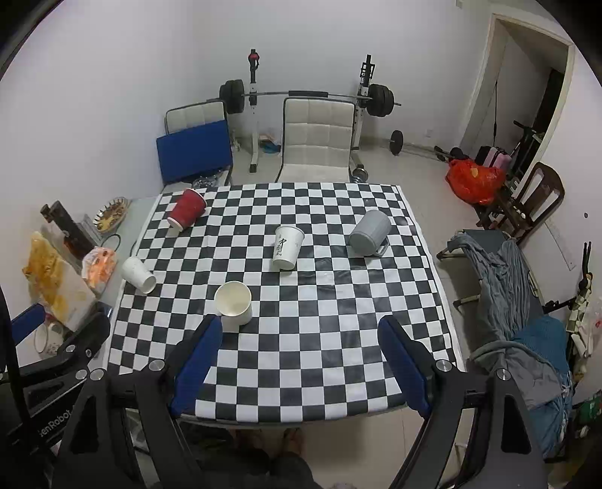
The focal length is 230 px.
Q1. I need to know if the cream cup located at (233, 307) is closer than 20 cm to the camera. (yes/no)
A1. no

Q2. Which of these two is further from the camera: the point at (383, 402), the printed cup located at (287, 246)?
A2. the printed cup located at (287, 246)

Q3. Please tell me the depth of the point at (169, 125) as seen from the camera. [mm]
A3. 1143 mm

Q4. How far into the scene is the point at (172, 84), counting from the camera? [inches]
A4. 42.2 in

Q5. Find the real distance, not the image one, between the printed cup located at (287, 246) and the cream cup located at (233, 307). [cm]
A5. 19.1 cm

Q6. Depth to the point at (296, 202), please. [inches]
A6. 28.4 in

